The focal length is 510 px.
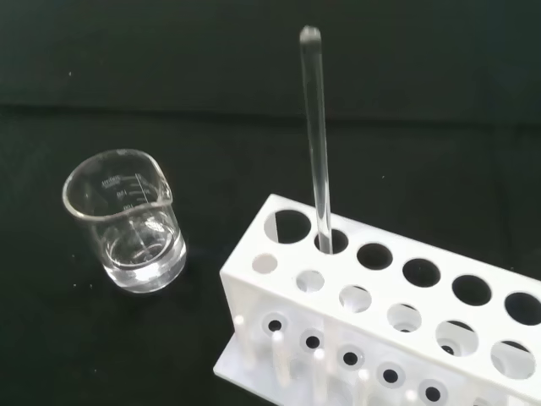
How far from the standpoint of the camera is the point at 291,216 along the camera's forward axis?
1.187 ft

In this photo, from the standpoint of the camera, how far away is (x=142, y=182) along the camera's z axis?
0.402 metres

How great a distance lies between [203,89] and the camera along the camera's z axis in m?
0.580

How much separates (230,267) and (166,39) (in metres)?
0.431

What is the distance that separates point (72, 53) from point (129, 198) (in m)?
0.325

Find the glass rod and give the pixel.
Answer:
[317, 134]

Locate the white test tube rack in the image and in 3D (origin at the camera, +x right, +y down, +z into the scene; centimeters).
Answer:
(371, 312), at (5.5, 6.1, 28.8)

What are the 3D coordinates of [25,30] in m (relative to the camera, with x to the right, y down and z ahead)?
(-0.329, -0.231, 0.694)

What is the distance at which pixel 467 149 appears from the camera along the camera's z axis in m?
0.488

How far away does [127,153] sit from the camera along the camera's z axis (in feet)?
1.236

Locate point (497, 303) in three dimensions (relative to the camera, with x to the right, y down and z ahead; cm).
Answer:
(12.3, 5.5, 28.6)

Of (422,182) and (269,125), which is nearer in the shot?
(422,182)

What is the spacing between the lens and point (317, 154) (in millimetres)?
248

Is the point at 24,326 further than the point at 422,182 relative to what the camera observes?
No

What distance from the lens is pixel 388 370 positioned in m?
0.353

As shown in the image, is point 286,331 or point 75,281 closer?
point 286,331

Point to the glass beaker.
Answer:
(127, 222)

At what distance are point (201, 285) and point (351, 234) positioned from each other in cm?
14.5

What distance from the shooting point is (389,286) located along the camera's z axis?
29.9cm

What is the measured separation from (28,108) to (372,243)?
0.442 m
